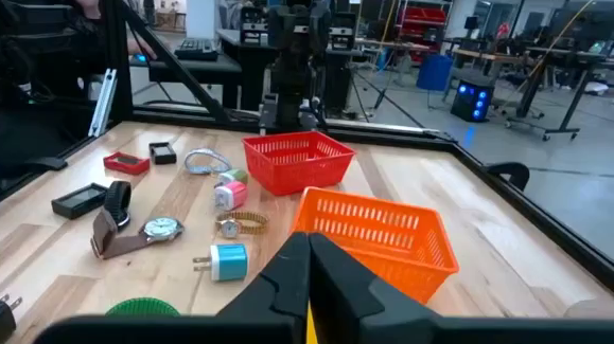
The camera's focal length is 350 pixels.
To spot the wristwatch at x=147, y=229 near the end of an edge-to-edge sweep of the photo, should the sweep begin at the left or right edge?
(A) right
(B) left
(A) right
If a tag for the gripper must sit beside it facing away from the wristwatch at x=147, y=229, should it go on the gripper's left or right side?
(A) right
(B) left
(A) right
